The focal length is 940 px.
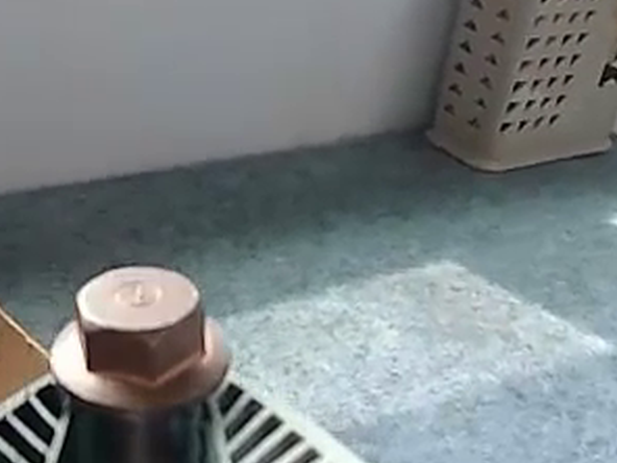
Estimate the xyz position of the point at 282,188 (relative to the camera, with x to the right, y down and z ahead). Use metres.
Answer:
(-0.017, -0.028, 0.617)

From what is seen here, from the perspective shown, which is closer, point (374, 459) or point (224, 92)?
point (374, 459)

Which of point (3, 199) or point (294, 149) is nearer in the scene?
point (3, 199)

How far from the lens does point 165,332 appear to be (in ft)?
0.357

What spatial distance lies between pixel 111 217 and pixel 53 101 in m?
0.076

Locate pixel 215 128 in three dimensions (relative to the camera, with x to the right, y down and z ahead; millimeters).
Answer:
(-61, -68, 618)

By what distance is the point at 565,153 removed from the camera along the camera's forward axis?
73.2 centimetres

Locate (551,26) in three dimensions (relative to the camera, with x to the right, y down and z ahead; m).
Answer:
(0.157, -0.135, 0.649)

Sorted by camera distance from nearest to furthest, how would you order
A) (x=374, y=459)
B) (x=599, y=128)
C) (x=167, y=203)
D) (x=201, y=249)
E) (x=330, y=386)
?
(x=374, y=459) → (x=330, y=386) → (x=201, y=249) → (x=167, y=203) → (x=599, y=128)

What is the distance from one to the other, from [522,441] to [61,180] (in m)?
0.302

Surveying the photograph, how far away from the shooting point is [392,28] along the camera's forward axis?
0.670 meters

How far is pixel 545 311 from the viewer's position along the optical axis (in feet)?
1.785

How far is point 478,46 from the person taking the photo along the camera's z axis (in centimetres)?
67.2

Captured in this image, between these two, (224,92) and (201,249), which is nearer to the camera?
(201,249)

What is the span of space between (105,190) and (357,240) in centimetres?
15.7

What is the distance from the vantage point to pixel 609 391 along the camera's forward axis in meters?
0.491

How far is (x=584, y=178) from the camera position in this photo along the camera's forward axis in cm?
71.5

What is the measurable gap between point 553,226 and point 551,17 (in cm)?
13.6

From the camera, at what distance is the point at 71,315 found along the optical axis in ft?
1.493

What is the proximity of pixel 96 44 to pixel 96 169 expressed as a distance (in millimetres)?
82

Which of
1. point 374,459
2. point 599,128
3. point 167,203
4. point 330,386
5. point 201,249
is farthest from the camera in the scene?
point 599,128

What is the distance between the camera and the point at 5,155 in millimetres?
532

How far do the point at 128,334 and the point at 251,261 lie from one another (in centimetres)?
42.2
